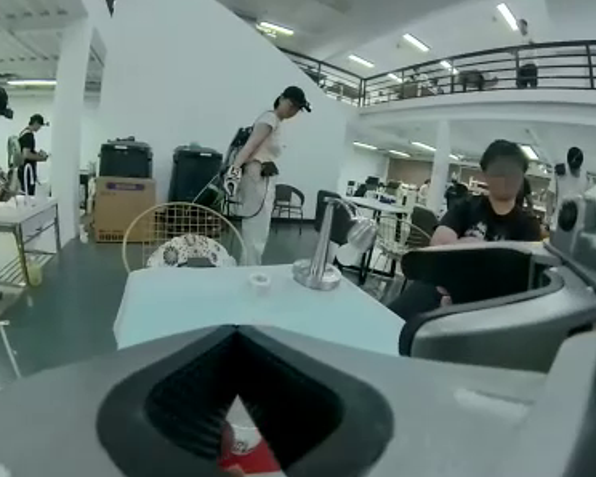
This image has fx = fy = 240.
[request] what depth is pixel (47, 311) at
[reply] 91.2 centimetres
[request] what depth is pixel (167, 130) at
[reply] 255.9 centimetres
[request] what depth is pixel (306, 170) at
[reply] 384.3 centimetres
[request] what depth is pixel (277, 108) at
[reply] 158.2 centimetres
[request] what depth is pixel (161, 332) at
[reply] 39.1 centimetres
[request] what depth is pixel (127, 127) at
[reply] 228.2 centimetres
